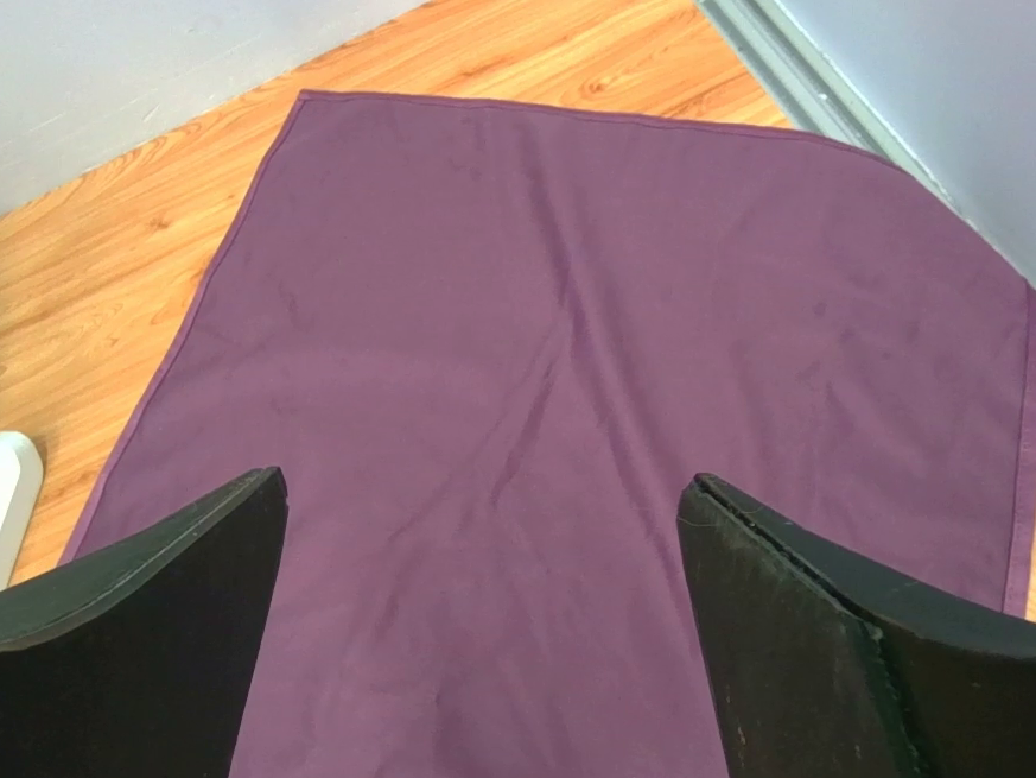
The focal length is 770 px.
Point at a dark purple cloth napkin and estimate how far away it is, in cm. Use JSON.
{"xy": [545, 309], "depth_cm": 43.4}
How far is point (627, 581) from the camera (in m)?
0.362
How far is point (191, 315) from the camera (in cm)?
50.1
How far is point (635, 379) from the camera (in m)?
0.403
